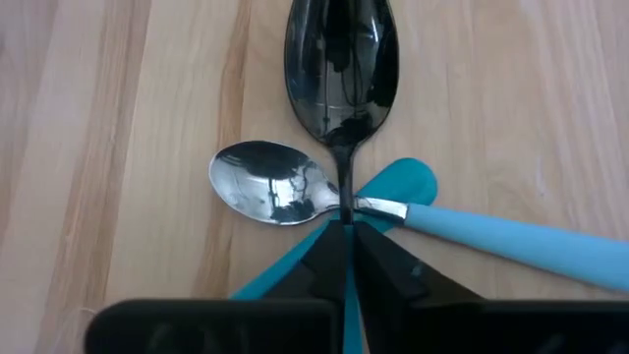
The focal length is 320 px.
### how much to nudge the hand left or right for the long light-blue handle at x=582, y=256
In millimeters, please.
Right: 72 mm.

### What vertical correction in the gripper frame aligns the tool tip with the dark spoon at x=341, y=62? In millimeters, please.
Up: 55 mm.

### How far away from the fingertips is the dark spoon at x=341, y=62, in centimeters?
About 6.0 cm.

